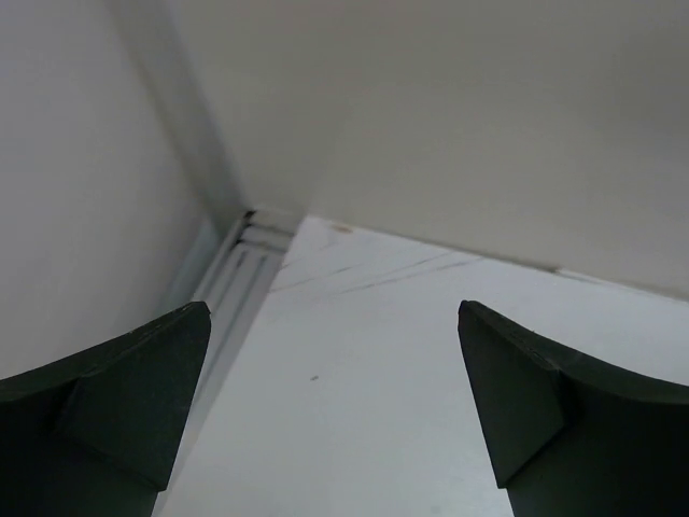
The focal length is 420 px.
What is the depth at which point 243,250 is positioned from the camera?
0.586 m

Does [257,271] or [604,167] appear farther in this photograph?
[257,271]

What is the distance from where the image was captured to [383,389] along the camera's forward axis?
0.455m

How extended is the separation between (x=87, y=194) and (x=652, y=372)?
611 mm

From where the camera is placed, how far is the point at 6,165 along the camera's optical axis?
319 millimetres

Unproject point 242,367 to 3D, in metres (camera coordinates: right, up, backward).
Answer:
(-0.118, -0.117, -0.475)

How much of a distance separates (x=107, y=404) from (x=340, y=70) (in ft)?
1.197

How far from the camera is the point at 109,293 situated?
46.2cm

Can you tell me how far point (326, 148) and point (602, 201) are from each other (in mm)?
292

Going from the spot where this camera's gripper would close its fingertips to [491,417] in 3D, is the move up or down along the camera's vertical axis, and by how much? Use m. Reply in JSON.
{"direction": "down", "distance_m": 0.026}

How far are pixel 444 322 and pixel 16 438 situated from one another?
46.2cm

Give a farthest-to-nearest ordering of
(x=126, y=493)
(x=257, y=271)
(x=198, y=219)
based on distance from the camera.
(x=198, y=219) → (x=257, y=271) → (x=126, y=493)

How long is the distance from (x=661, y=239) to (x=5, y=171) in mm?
600

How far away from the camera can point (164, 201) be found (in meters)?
0.521

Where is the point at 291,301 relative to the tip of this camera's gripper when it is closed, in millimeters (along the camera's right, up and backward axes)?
(-63, -29, -369)

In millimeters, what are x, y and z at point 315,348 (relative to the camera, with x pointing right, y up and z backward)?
(-36, -96, -484)

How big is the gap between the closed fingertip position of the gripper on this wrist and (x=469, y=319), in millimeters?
47

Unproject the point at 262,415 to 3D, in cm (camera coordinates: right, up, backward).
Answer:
(-9.1, -16.0, -44.6)

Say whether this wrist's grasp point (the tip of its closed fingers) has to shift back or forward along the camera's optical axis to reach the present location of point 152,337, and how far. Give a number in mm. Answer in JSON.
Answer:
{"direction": "back", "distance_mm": 41}

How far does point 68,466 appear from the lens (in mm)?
76

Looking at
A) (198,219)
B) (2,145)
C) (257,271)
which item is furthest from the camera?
(198,219)

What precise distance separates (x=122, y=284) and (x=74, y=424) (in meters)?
0.451

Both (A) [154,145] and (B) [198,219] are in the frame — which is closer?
(A) [154,145]

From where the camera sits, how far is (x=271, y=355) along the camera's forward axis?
1.581 feet

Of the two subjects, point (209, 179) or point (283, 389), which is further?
point (209, 179)

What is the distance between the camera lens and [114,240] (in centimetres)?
45.1

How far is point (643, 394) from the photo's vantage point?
6.4 centimetres
